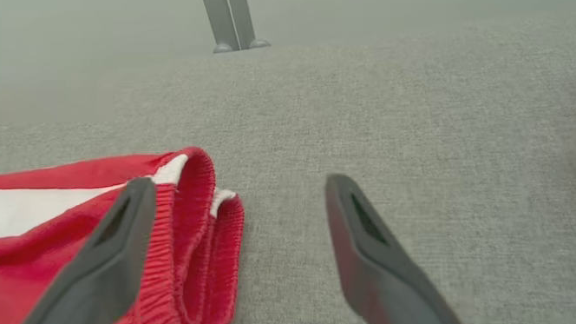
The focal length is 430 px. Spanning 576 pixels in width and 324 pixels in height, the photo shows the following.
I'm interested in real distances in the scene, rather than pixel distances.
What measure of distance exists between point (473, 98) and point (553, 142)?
5.7cm

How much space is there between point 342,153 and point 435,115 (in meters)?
0.066

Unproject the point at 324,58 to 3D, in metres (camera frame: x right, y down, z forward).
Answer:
(0.030, -0.090, 0.384)

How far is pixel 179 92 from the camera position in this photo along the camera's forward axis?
0.372m

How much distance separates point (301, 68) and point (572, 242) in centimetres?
23.1

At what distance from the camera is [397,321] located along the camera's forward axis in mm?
75

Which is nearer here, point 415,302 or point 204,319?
point 415,302

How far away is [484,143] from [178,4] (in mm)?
611

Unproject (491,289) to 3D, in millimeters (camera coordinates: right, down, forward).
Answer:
(84, 53, 193)

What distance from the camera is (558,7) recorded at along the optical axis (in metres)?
0.662

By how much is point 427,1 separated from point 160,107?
19.35 inches

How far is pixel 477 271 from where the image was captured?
0.656ft

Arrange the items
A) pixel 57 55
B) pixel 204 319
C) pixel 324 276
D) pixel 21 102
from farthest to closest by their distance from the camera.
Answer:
1. pixel 57 55
2. pixel 21 102
3. pixel 324 276
4. pixel 204 319

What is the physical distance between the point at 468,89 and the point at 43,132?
34.3 centimetres

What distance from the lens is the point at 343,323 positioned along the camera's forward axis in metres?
0.191

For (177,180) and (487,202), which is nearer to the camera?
(177,180)

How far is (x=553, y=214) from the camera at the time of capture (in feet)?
0.712

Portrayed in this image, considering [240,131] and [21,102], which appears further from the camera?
[21,102]

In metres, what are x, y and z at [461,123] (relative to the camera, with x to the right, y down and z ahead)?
(0.103, -0.023, 0.275)

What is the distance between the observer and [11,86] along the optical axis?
46.7 centimetres

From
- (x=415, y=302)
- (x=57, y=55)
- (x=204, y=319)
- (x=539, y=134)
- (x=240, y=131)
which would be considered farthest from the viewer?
(x=57, y=55)

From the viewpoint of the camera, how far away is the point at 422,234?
8.57 inches

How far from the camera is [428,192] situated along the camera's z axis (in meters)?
0.236
